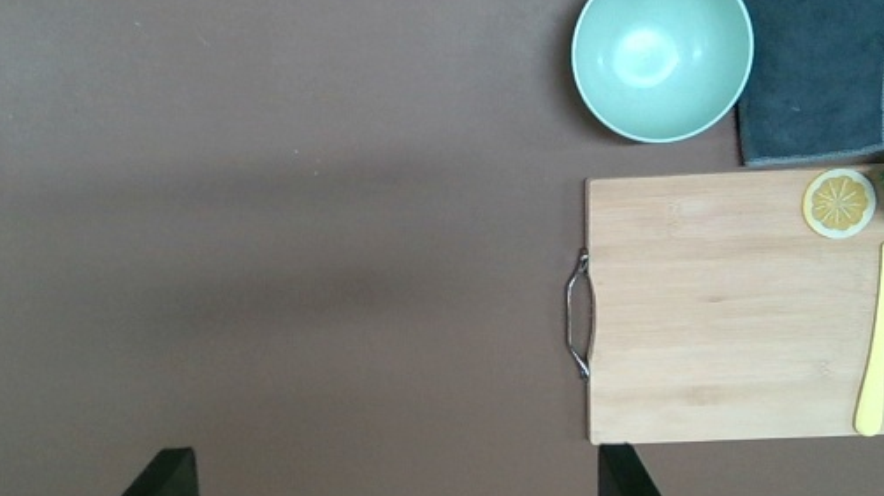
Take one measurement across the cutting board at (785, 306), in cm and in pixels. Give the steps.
Physical size ~ 23.9 cm
Endpoints: (780, 168), (790, 437)
Size in the image = sqrt((790 - 780)**2 + (437 - 168)**2) = 269 px
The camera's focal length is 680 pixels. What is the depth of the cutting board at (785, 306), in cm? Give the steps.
Depth = focal length * physical size / size in the image = 680 * 23.9 / 269 = 60.4 cm
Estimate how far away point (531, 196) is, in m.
0.570
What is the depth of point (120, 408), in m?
0.610
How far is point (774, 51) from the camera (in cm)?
54.3
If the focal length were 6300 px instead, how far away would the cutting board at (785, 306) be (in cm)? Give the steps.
Depth = focal length * physical size / size in the image = 6300 * 23.9 / 269 = 559.7 cm
